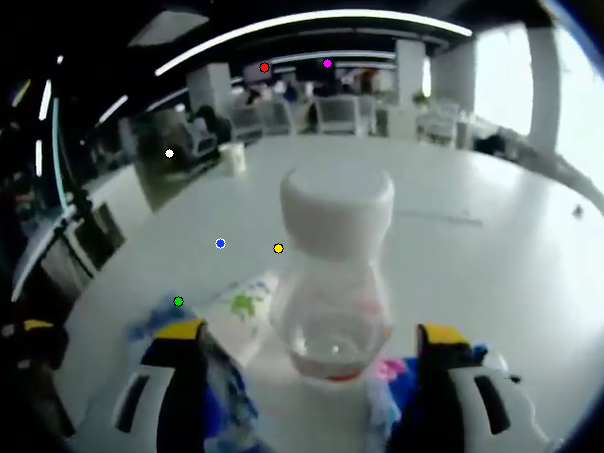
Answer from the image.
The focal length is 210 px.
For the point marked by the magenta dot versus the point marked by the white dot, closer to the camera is the point marked by the magenta dot.
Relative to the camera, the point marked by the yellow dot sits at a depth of 0.3 meters.
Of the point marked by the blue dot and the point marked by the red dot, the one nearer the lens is the point marked by the blue dot.
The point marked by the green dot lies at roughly 0.2 meters from the camera.
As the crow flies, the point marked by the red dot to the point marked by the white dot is 3.0 meters.
